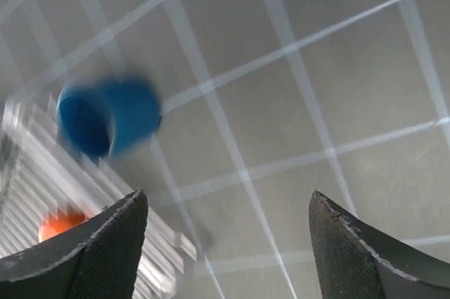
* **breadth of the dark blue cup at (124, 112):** 11.3 cm
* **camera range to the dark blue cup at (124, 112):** 40.2 cm
